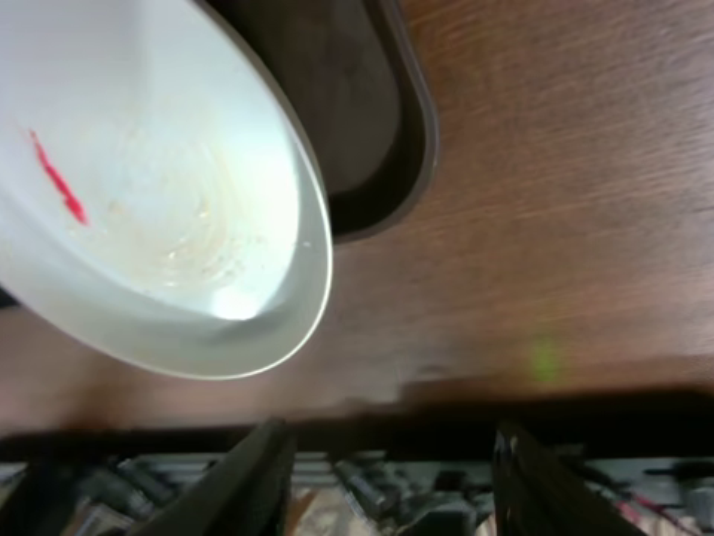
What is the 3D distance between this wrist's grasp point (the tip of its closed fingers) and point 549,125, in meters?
0.113

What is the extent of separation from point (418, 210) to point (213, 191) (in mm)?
83

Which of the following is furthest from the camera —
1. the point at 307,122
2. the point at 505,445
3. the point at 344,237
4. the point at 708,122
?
the point at 344,237

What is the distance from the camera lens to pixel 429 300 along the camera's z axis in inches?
8.73

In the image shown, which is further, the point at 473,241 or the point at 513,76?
the point at 473,241

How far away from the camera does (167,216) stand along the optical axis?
217 mm

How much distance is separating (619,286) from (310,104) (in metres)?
0.139

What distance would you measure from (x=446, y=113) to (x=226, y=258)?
0.119m

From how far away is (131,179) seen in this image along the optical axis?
20.8 cm

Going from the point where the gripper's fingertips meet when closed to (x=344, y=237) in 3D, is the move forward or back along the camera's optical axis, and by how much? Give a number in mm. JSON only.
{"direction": "forward", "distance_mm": 100}

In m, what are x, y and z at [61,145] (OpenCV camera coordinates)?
(-0.122, -0.051, 0.206)

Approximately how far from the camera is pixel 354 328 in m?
0.250

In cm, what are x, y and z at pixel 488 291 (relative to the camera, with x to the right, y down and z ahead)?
(5.8, 1.0, 20.8)

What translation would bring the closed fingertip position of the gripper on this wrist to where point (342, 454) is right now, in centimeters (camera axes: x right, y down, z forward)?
(-1.5, 9.6, 24.4)

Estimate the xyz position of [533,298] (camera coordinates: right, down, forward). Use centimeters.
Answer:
(7.6, 1.3, 20.4)

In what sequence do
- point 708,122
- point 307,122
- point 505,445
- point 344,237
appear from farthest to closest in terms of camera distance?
point 344,237, point 307,122, point 708,122, point 505,445

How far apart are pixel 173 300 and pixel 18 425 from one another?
37.8cm

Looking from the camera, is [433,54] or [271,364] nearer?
[433,54]

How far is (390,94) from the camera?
6.17 inches

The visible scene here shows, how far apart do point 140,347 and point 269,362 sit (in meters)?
0.079

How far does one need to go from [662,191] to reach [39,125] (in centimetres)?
24.0

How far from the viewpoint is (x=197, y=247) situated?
0.224 m

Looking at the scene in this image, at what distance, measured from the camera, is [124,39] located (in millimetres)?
167

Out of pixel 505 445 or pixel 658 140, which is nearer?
pixel 505 445

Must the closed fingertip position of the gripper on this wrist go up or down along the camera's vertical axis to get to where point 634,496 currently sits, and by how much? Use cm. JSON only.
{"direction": "down", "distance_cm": 8.3}

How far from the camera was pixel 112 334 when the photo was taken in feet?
0.823

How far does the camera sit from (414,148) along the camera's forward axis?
16.6 centimetres
